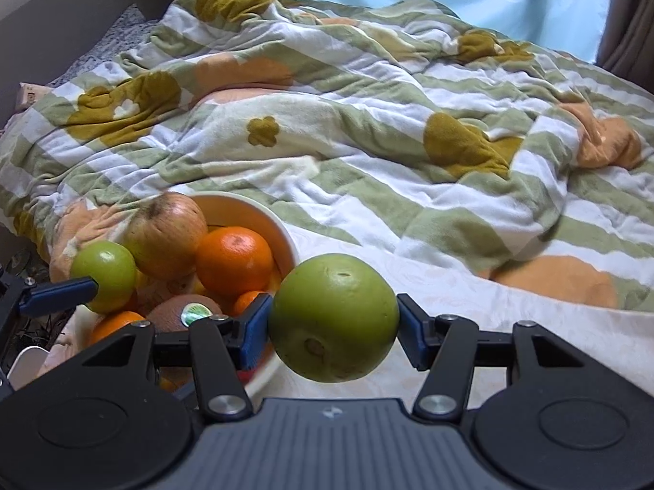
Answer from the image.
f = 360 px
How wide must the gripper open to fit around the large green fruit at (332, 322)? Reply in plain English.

About 4.2cm.

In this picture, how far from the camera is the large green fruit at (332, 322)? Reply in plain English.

I'd estimate 10.6cm.

